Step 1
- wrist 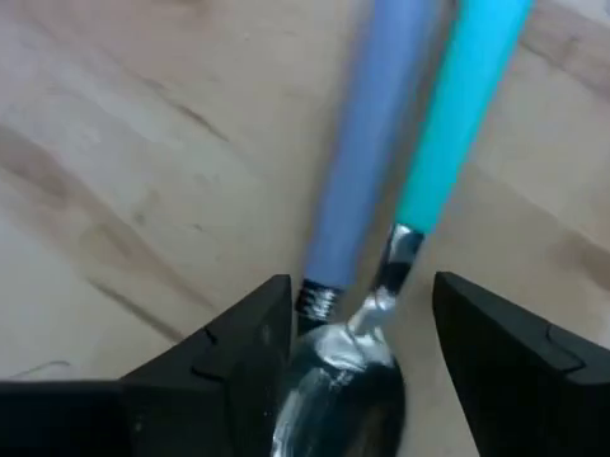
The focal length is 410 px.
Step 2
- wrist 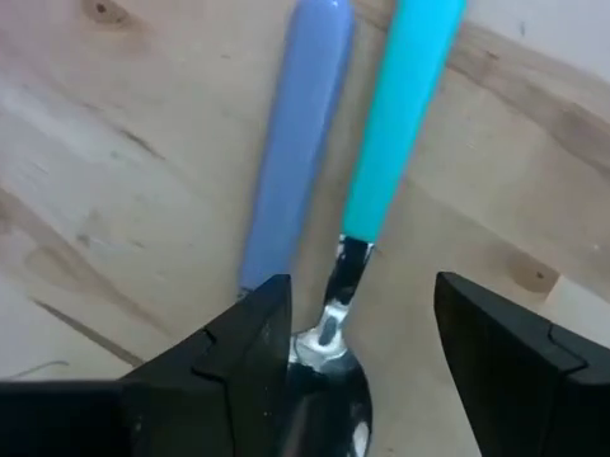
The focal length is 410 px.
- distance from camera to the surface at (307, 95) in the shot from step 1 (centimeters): 12
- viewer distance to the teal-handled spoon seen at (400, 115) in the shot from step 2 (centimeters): 11
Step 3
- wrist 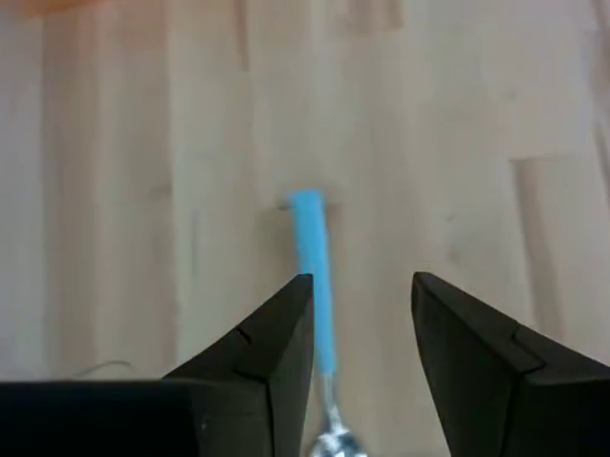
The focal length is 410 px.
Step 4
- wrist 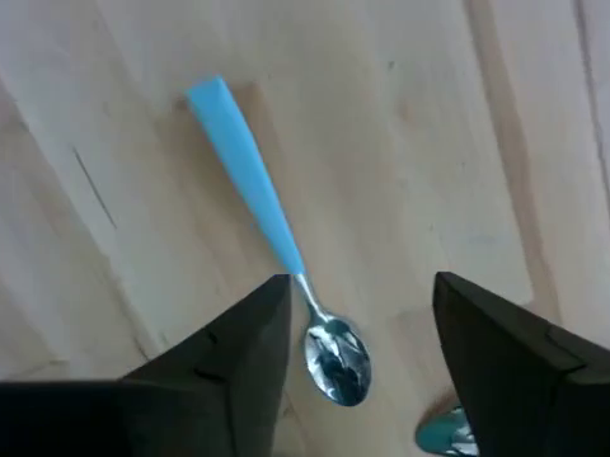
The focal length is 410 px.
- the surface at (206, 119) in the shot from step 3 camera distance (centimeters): 24
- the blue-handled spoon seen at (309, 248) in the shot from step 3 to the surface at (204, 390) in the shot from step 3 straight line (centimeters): 18
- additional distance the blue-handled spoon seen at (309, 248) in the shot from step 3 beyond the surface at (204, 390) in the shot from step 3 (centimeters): 18
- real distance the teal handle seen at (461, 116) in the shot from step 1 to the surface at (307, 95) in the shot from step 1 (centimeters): 5
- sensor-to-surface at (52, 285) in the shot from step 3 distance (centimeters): 24
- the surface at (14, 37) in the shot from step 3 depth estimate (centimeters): 27
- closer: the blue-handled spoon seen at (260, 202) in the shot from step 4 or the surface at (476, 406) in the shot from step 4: surface at (476, 406) in the shot from step 4
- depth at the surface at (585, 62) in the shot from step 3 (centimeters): 22
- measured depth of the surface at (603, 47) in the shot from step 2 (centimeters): 11
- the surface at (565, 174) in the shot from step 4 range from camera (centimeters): 20
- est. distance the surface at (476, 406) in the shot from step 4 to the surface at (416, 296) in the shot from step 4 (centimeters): 14
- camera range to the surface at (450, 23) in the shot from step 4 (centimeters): 18
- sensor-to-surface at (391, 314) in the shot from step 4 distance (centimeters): 22
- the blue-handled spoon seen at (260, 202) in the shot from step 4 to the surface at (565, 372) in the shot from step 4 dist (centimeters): 15
